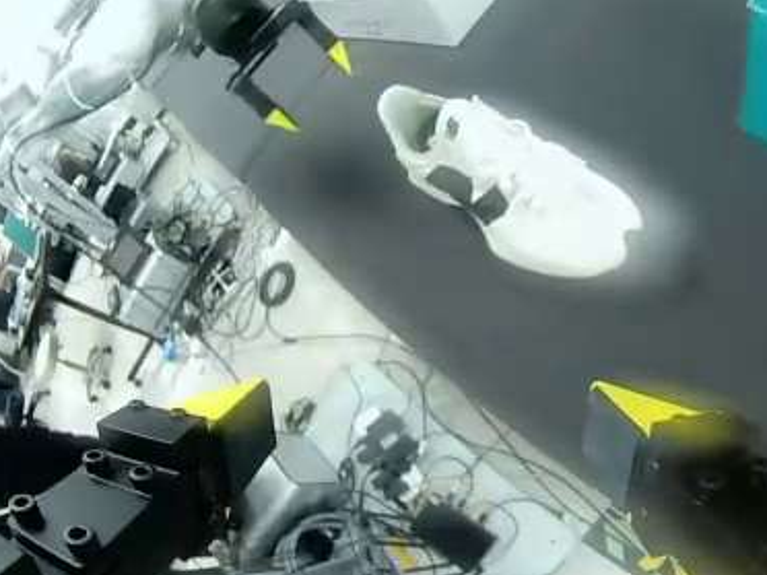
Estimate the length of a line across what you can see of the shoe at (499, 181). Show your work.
True span: about 9.6 cm
Opposite edges: (473, 217), (534, 134)
Apparent span = sqrt((534 - 473)^2 + (217 - 134)^2) = 103 px
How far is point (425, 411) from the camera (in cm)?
107.7
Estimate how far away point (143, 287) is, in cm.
171.2
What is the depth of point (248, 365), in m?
1.585
